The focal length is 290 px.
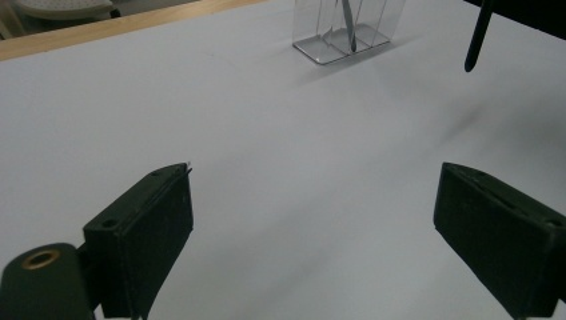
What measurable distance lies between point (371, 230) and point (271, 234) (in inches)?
2.74

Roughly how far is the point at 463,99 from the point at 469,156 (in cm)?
8.8

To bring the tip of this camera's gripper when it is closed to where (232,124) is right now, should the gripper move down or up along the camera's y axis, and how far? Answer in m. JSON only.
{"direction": "up", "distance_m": 0.039}

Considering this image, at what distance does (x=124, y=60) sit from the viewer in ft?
1.034

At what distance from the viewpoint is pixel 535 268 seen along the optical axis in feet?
0.206

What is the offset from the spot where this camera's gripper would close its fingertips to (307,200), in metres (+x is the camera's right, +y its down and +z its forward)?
(0.008, 0.023, 0.101)

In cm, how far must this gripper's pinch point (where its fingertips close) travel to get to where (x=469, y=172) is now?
5.4

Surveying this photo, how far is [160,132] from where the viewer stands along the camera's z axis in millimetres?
250

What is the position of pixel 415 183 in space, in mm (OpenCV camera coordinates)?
(105, 19, 230)

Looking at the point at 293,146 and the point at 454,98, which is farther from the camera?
the point at 454,98

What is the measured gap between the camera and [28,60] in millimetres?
304

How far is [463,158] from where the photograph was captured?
252mm

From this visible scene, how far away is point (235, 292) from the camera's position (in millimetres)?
169

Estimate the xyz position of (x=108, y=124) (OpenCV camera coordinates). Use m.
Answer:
(-0.153, -0.031, 0.252)

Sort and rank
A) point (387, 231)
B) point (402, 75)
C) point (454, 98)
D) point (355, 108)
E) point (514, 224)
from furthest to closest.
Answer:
point (402, 75) > point (454, 98) > point (355, 108) > point (387, 231) > point (514, 224)

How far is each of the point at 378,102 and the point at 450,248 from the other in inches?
6.18

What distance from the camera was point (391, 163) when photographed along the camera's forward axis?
0.243m

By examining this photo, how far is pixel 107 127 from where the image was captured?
9.84 inches

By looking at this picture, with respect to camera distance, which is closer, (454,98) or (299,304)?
(299,304)

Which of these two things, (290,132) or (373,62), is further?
(373,62)

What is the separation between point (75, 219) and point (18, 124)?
124 mm

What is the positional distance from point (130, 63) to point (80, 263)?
1.013ft

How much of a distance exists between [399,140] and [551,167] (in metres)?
0.132

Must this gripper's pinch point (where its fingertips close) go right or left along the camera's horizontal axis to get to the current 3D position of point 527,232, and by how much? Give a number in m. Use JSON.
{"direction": "right", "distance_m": 0.045}

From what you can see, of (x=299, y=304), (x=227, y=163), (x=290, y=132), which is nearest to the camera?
(x=299, y=304)

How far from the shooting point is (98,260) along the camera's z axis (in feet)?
0.202

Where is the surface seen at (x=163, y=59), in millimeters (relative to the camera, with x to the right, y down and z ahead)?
(-134, -112, 321)
